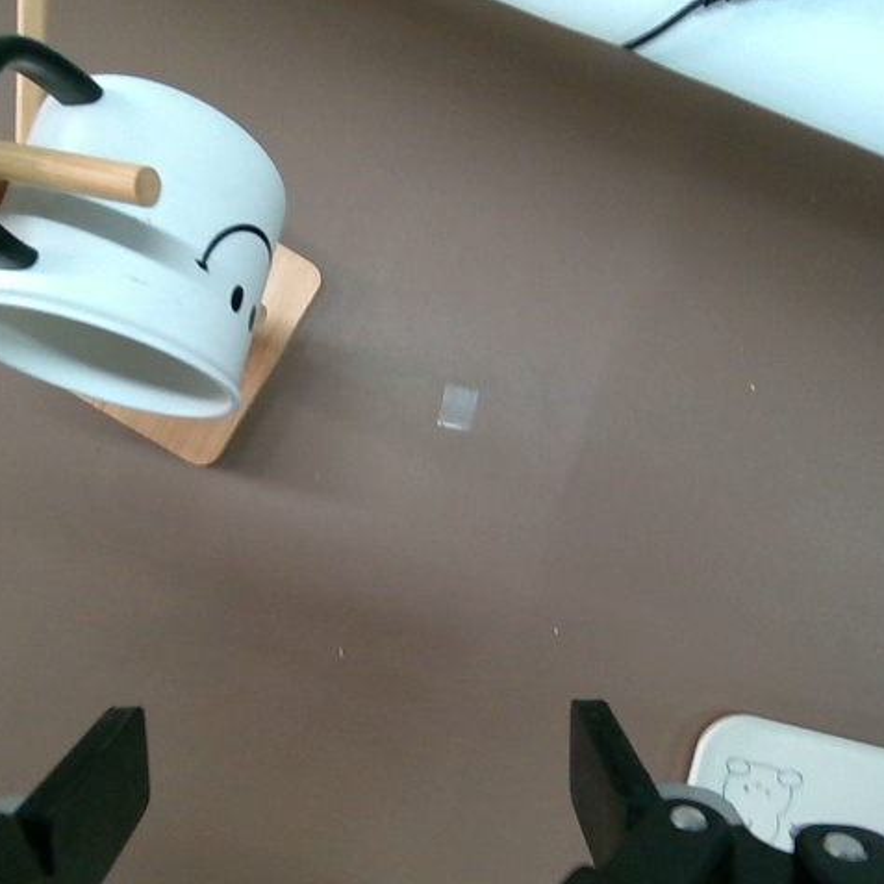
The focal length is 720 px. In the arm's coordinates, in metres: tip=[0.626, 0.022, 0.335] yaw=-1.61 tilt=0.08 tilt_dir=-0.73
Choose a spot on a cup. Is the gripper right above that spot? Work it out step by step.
Cup: pixel (125, 304)
Spot straight below the gripper: (370, 522)
Error right in the image ~ -0.067 m
Error up in the image ~ 0.102 m
Image right, in the arm's axes = (cos(yaw), sin(yaw)) = (cos(-1.61), sin(-1.61)) = (-0.039, -0.999)
Image up, in the arm's axes = (-sin(yaw), cos(yaw)) = (0.999, -0.039)
Move = error right * image right + error up * image up = -0.067 * (-0.039, -0.999) + 0.102 * (0.999, -0.039) = (0.105, 0.063) m
Goal = tip + move = (0.626, 0.022) + (0.105, 0.063) = (0.731, 0.085) m
Length of the move = sqrt(0.105**2 + 0.063**2) = 0.122 m
Lined up (within 0.02 m)? 0.122 >= 0.02, so no
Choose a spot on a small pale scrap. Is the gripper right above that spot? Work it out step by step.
Small pale scrap: pixel (458, 412)
Spot straight below the gripper: (370, 522)
Error right in the image ~ 0.063 m
Error up in the image ~ 0.076 m
Image right, in the arm's axes = (cos(yaw), sin(yaw)) = (cos(-1.61), sin(-1.61)) = (-0.039, -0.999)
Image up, in the arm's axes = (-sin(yaw), cos(yaw)) = (0.999, -0.039)
Move = error right * image right + error up * image up = 0.063 * (-0.039, -0.999) + 0.076 * (0.999, -0.039) = (0.073, -0.066) m
Goal = tip + move = (0.626, 0.022) + (0.073, -0.066) = (0.699, -0.044) m
Length of the move = sqrt(0.073**2 + (-0.066)**2) = 0.098 m
Lined up (within 0.02 m)? 0.098 >= 0.02, so no
